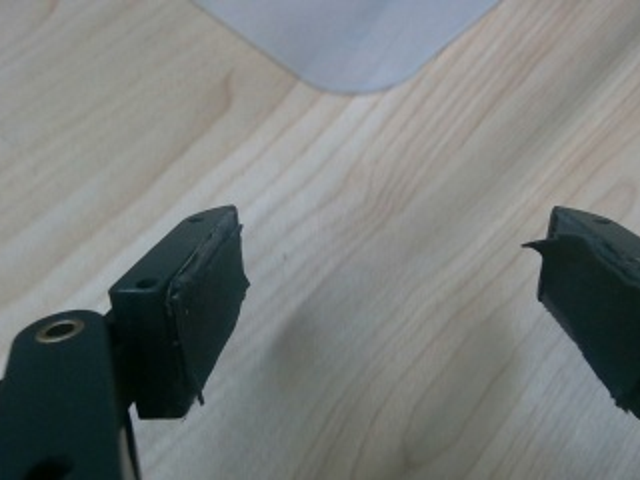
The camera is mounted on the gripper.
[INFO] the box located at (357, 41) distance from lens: 16.3 cm
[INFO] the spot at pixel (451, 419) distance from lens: 10.4 cm
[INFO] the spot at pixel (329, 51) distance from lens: 16.2 cm
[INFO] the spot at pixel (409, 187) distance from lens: 13.3 cm
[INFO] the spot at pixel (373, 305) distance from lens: 11.9 cm
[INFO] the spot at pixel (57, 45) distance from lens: 18.2 cm
